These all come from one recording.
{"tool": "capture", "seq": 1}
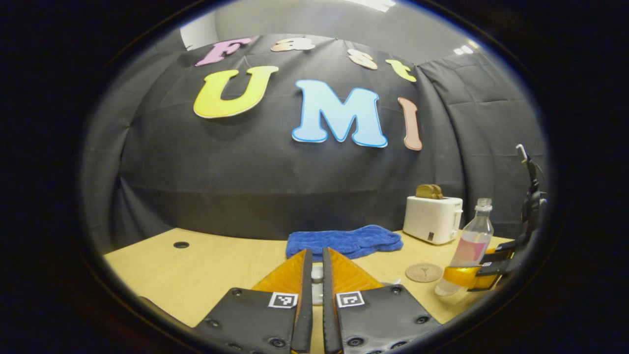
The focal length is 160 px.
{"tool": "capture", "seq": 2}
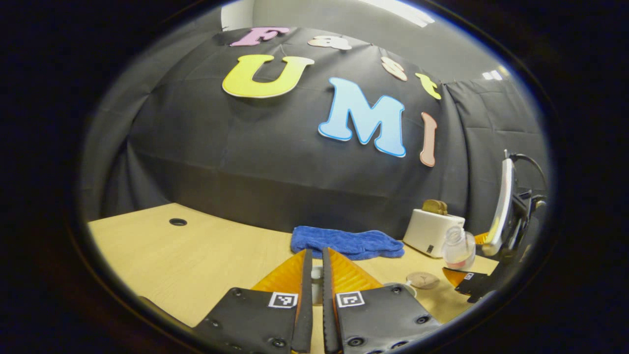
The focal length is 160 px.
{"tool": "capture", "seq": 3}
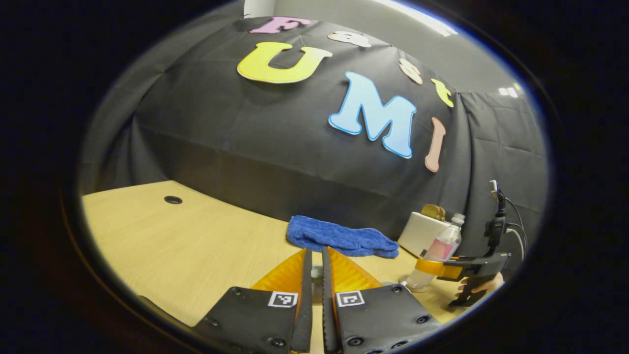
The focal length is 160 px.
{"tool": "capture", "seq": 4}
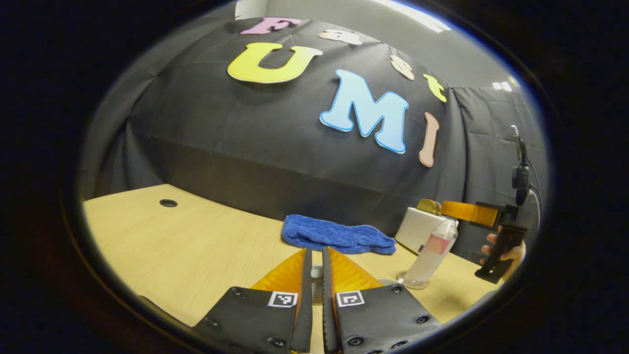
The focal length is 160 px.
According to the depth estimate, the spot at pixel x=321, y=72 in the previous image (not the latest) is 49.2 cm from the camera.
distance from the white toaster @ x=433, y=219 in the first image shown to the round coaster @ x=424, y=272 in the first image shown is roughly 23.8 cm
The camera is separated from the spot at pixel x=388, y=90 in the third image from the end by 59.4 cm.
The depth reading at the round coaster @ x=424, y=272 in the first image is 23.7 cm.
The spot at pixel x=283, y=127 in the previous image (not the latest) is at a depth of 48.7 cm.
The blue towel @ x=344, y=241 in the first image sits 45.3 cm from the camera.
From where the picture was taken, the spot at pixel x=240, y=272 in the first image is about 28.1 cm away.
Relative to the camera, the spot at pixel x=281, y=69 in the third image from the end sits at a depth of 49.9 cm.
